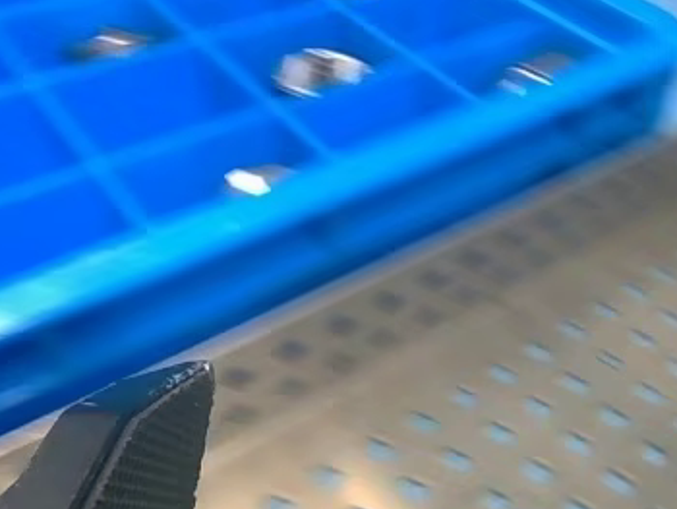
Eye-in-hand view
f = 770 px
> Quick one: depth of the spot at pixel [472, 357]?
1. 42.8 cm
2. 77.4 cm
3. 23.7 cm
3
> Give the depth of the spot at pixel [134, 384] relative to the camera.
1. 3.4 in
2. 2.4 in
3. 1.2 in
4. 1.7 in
1
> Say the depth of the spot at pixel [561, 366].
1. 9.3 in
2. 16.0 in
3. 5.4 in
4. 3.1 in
1
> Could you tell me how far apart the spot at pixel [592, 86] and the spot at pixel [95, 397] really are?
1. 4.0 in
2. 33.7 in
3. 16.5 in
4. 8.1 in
4
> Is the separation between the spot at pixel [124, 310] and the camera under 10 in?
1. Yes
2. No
1
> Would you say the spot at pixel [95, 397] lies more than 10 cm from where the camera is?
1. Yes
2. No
2
